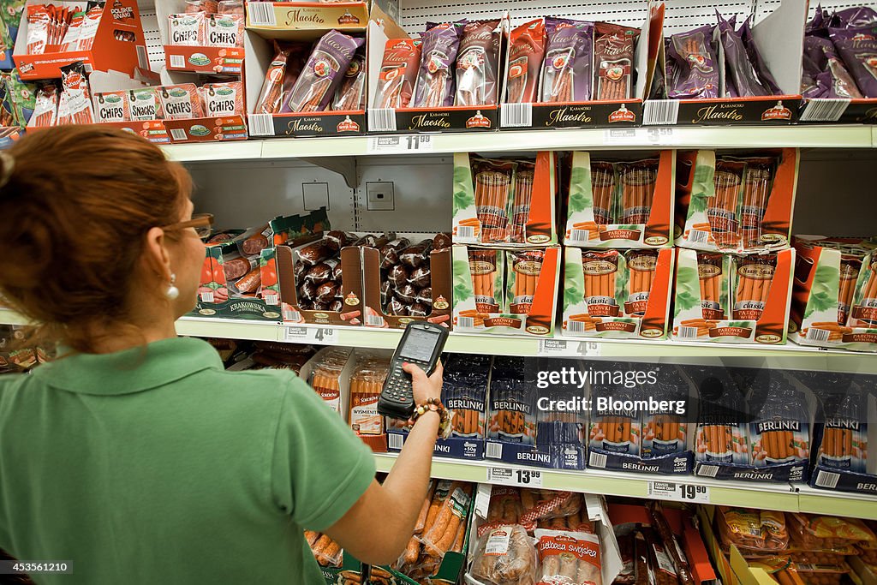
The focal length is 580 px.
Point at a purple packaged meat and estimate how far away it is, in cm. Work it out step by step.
Pixel: (568, 61)
Opposite edges: (563, 101), (571, 20)
Size in the image = √((571 − 563)² + (101 − 20)²) = 81 px
Physical size ≈ 15.5 cm
Depth = focal length × physical size ÷ size in the image = 580 × 15.5 ÷ 81 = 111.0 cm
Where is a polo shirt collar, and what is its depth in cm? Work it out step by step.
Pixel: (130, 367)
Opposite edges: (33, 374), (217, 355)
Size in the image = √((217 − 33)² + (374 − 355)²) = 185 px
Physical size ≈ 20.9 cm
Depth = focal length × physical size ÷ size in the image = 580 × 20.9 ÷ 185 = 65.5 cm
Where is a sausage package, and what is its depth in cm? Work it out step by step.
Pixel: (737, 201)
Opposite edges: (677, 212), (796, 188)
Size in the image = √((796 − 677)² + (212 − 188)²) = 121 px
Physical size ≈ 22.7 cm
Depth = focal length × physical size ÷ size in the image = 580 × 22.7 ÷ 121 = 108.8 cm
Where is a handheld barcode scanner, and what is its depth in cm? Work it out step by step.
Pixel: (417, 355)
Opposite edges: (387, 415), (431, 323)
Size in the image = √((431 − 387)² + (415 − 323)²) = 102 px
Physical size ≈ 18.6 cm
Depth = focal length × physical size ÷ size in the image = 580 × 18.6 ÷ 102 = 105.8 cm
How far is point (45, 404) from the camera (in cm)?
67.2
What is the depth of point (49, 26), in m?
1.365
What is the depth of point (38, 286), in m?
0.602
